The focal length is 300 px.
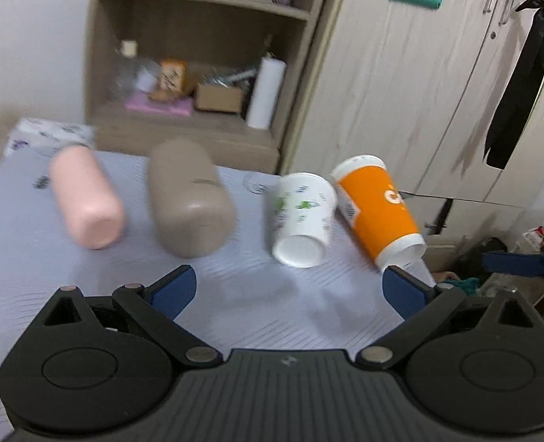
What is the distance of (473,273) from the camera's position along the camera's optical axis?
99.8 centimetres

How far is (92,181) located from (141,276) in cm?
9.6

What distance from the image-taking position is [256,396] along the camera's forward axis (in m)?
0.05

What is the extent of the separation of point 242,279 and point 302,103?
1.457ft

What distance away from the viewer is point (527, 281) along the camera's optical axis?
0.68 meters

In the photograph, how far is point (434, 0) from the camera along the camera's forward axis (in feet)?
1.33

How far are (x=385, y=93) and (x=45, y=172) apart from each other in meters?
0.64

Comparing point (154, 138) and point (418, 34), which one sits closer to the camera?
point (418, 34)

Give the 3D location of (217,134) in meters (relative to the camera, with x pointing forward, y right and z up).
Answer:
(0.658, -0.127, 0.199)

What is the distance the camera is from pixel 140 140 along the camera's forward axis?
60.7cm

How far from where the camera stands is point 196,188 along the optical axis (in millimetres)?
237

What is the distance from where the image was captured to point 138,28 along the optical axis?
663 mm

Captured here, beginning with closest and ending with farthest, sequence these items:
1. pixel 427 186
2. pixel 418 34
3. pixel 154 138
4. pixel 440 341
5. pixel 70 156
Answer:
1. pixel 440 341
2. pixel 70 156
3. pixel 418 34
4. pixel 154 138
5. pixel 427 186

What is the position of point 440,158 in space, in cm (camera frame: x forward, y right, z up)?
(70.3, 45.8, 16.4)

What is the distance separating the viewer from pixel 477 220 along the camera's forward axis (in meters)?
0.95

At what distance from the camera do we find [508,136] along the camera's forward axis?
1.764ft

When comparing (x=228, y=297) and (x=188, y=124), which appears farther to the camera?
(x=188, y=124)

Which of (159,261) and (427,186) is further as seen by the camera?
(427,186)

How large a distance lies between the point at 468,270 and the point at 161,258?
3.966ft

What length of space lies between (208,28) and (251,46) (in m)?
0.14

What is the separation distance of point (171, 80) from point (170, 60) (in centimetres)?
6.5

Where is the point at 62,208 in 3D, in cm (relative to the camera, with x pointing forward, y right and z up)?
(22.6, -19.4, 0.7)

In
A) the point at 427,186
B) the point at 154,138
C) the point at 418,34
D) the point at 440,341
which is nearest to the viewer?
the point at 440,341
